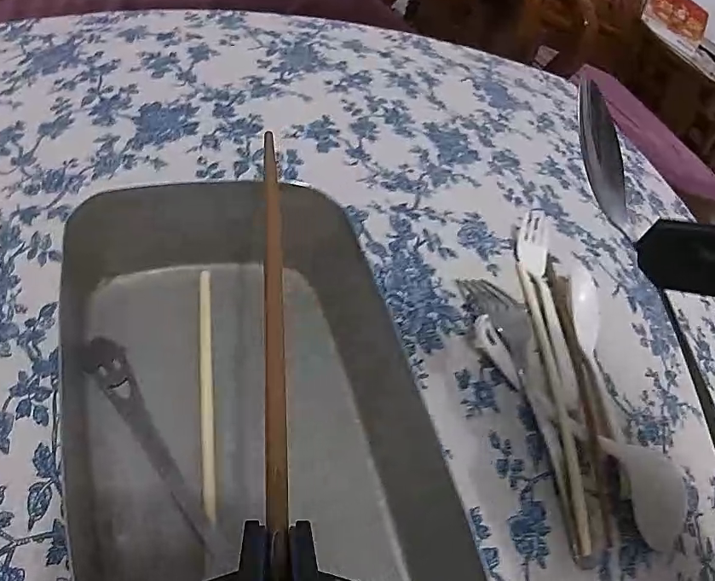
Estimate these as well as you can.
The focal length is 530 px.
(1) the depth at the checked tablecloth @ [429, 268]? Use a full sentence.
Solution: This image doesn't seem to have a checked tablecloth in it.
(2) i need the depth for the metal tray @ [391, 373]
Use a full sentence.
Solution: The camera sees the metal tray @ [391, 373] at a depth of 20.4 cm.
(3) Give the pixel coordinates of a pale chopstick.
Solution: [204, 388]
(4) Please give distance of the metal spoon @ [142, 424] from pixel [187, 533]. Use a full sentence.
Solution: The distance of the metal spoon @ [142, 424] from pixel [187, 533] is about 5.0 cm.
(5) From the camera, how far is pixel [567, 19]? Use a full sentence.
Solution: The camera is separated from pixel [567, 19] by 79.4 cm.
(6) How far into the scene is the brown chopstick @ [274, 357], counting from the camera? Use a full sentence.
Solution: The camera sees the brown chopstick @ [274, 357] at a depth of 14.9 cm.
